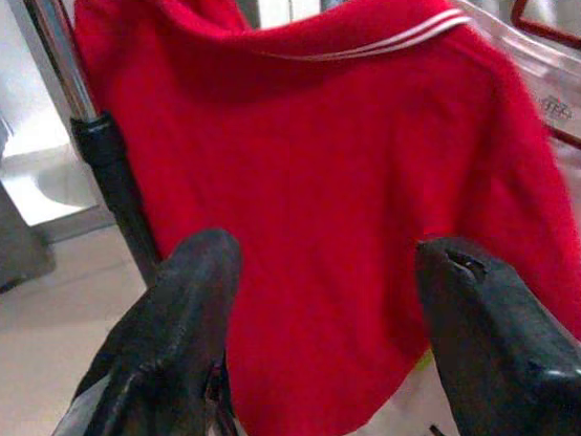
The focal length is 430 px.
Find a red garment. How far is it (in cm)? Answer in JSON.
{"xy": [332, 159], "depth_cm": 28.3}
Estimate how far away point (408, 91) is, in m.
0.246
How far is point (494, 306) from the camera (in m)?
0.069
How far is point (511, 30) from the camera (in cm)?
27.7
